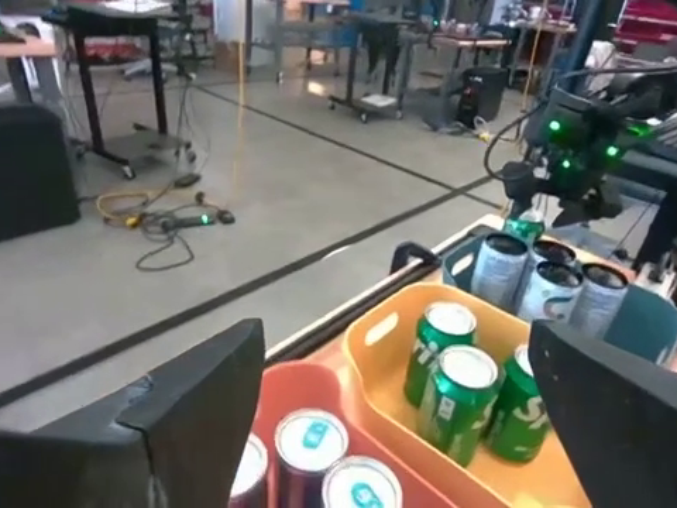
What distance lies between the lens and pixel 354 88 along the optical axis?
5.105 meters

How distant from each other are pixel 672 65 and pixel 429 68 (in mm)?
5046

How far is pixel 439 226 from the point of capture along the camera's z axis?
279.4cm

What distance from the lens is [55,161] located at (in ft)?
7.494

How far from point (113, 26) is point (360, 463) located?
313.2 cm

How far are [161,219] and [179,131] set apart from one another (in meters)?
1.394

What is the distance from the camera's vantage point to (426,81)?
517.6 cm

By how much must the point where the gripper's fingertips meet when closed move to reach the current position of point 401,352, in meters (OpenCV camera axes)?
(0.062, 0.099, 0.444)

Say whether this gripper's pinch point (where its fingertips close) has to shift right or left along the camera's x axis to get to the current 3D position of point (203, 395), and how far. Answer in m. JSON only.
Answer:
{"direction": "left", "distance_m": 0.037}

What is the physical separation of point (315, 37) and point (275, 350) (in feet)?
17.656

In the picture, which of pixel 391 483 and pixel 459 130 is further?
pixel 459 130

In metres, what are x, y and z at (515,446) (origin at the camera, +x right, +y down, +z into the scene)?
(0.181, 0.197, 0.455)

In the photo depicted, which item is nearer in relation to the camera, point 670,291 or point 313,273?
point 670,291

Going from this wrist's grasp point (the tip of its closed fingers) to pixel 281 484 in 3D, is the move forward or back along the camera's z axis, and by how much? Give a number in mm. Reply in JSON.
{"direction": "forward", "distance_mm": 214}

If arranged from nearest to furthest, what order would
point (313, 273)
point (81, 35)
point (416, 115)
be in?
1. point (313, 273)
2. point (81, 35)
3. point (416, 115)

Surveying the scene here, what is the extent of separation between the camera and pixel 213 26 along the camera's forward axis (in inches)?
223.39

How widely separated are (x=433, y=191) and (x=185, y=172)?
172.5 cm

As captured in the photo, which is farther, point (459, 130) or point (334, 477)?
point (459, 130)

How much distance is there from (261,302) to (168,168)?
1.624 meters

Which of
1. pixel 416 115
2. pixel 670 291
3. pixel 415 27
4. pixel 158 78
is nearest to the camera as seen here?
pixel 670 291

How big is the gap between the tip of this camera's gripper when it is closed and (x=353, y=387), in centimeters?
34.2

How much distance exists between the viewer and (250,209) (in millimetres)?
2775

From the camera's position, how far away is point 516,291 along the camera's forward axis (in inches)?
22.54

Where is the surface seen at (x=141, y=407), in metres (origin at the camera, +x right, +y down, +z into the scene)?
(-0.028, 0.022, 0.065)

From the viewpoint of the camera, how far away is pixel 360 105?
473.1cm

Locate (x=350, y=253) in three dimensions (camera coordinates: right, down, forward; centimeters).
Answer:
(6.7, -0.4, 244.9)

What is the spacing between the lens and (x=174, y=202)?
2.762 meters
